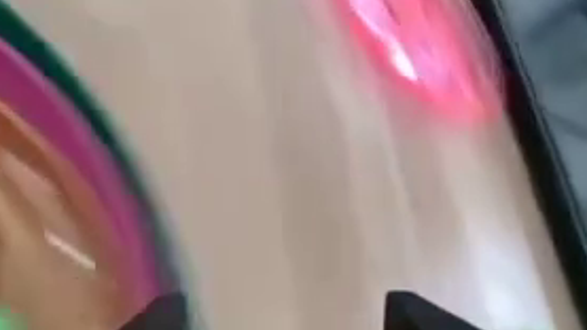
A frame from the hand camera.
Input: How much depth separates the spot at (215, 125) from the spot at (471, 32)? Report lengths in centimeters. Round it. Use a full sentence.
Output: The spot at (471, 32) sits deeper in the scene than the spot at (215, 125), by 24 cm.
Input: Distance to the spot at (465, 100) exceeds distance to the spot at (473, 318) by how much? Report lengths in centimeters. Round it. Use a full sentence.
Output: Along the optical axis, the spot at (465, 100) is offset behind the spot at (473, 318) by 11 cm.
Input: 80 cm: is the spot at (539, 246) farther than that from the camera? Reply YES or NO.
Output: NO
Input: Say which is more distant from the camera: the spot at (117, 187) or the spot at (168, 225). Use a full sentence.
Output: In this photo, of the spot at (117, 187) and the spot at (168, 225), the more distant one is the spot at (168, 225).
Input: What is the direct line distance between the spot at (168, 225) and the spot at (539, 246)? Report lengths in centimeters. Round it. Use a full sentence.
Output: A straight line from the spot at (168, 225) to the spot at (539, 246) would be 28 cm long.
